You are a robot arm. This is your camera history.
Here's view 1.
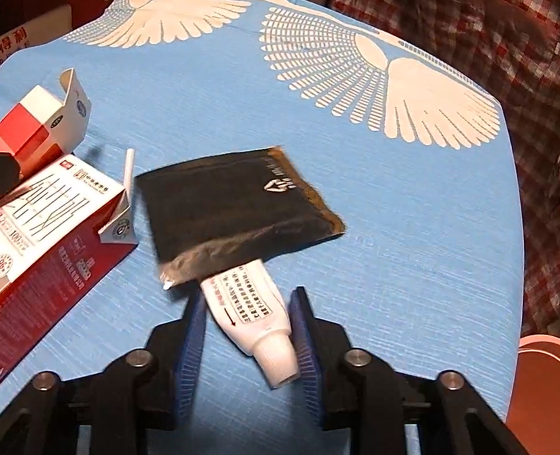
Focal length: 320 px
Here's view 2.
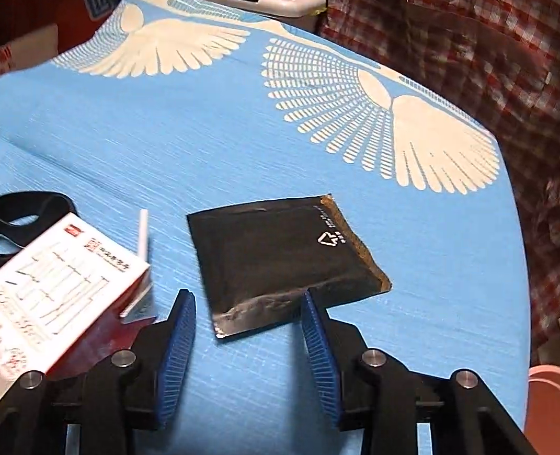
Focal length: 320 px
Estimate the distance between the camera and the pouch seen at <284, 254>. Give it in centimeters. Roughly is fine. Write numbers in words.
fifteen centimetres
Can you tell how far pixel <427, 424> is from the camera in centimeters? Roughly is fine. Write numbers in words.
eleven centimetres
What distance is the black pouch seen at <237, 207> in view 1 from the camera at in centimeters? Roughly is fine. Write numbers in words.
fifteen centimetres
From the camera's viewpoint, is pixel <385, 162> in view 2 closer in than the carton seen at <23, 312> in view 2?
no
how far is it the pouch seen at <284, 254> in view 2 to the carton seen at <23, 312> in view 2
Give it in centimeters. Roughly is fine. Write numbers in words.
eleven centimetres
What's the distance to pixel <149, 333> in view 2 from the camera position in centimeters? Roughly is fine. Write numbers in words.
nine centimetres
